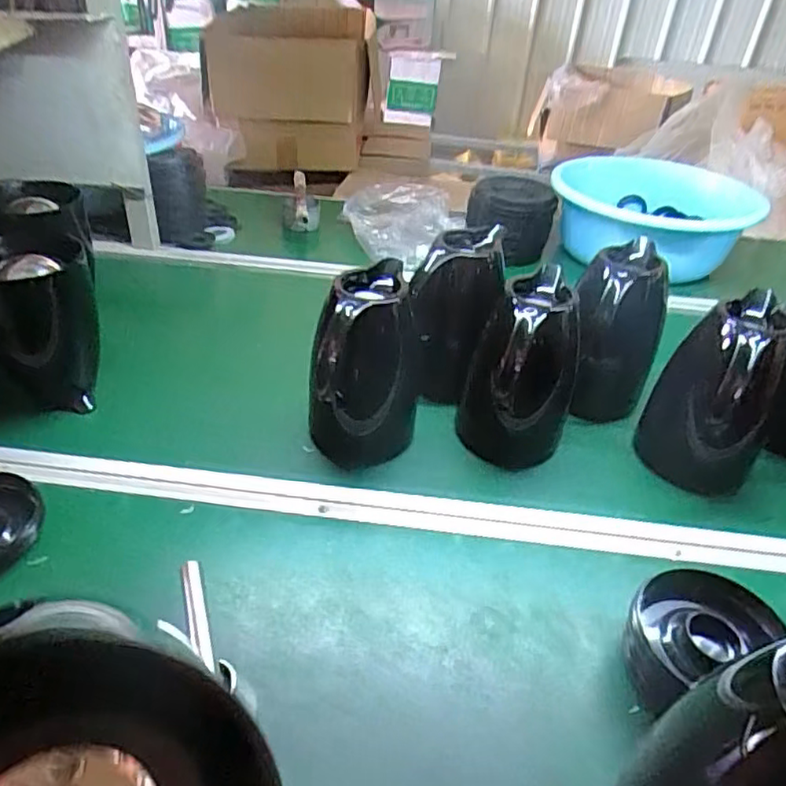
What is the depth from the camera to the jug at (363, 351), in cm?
70.4
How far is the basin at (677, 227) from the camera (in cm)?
118.3
